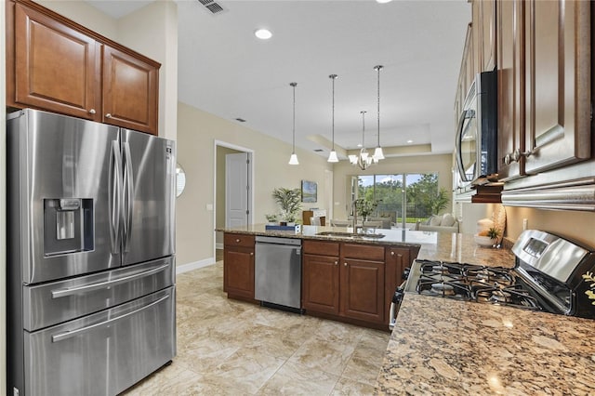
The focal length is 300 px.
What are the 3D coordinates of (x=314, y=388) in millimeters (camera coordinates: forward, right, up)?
(1980, 113, -1248)

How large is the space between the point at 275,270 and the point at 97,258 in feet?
6.09

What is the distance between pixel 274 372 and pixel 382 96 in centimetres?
417

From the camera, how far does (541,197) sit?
67cm

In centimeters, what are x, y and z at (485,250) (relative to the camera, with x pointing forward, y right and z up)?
(224, 140, -39)

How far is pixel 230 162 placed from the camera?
7.00 metres

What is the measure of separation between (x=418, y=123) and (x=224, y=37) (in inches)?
188

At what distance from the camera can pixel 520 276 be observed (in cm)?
144

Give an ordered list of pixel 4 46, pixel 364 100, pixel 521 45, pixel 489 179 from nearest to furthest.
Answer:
pixel 521 45, pixel 489 179, pixel 4 46, pixel 364 100

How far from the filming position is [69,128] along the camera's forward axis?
160 cm

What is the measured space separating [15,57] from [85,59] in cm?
35

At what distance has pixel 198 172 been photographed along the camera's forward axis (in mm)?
5293

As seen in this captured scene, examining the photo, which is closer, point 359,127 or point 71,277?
point 71,277

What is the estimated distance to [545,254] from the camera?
1227 millimetres

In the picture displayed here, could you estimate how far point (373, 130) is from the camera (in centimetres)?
730

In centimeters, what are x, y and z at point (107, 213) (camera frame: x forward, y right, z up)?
(176, -111, -9)

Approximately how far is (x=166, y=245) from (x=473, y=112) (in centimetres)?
200

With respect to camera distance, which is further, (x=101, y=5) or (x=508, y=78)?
(x=101, y=5)

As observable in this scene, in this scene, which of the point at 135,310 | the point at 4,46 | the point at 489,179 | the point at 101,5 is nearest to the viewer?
the point at 489,179

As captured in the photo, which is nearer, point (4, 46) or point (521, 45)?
point (521, 45)

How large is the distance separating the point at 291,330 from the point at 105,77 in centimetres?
250

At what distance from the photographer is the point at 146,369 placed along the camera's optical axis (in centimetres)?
200

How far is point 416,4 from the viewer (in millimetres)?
2508
